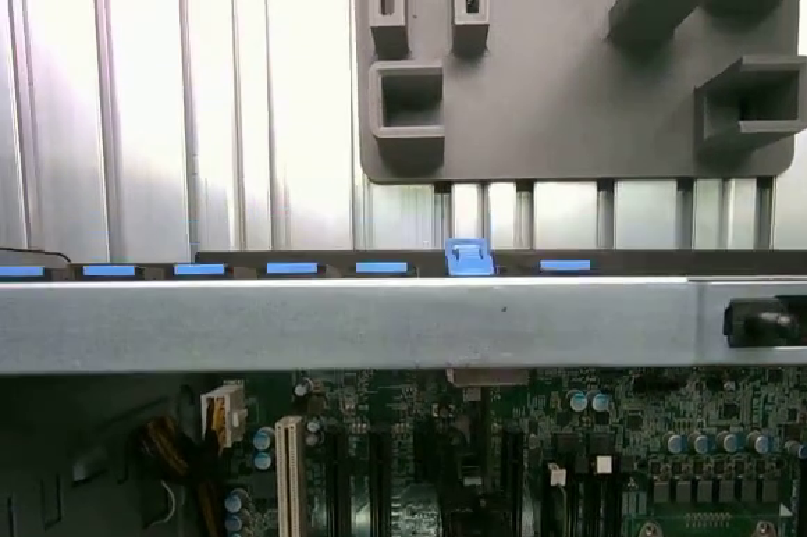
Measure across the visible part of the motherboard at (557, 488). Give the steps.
Actual size ≈ 27.4 cm
Endpoints: (227, 488), (797, 488)
Size in the image = 797 − 227 = 570 px
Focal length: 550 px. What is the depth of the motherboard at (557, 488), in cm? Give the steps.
Distance = focal length × actual size / size in the image = 550 × 27.4 / 570 = 26.4 cm
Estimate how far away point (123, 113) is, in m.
0.264
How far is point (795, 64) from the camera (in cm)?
22.3
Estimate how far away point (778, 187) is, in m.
0.270
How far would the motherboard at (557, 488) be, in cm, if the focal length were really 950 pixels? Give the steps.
Distance = focal length × actual size / size in the image = 950 × 27.4 / 570 = 45.7 cm
